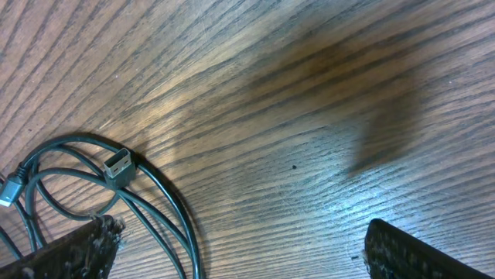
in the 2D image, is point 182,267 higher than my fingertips No.
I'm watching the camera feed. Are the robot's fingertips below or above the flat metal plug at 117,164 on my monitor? Below.
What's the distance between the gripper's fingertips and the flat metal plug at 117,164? 7.5 cm.
